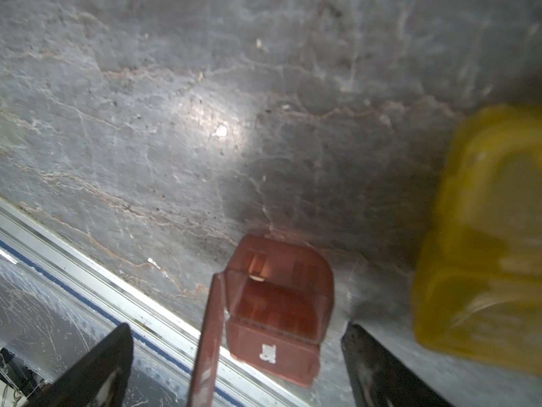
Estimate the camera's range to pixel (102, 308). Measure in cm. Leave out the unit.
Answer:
17.7
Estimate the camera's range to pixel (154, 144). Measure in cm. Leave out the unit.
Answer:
8.7
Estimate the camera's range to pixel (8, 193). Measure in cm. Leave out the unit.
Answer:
13.5
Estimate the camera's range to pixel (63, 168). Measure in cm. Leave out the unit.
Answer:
10.9
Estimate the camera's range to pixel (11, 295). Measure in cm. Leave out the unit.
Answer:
23.6
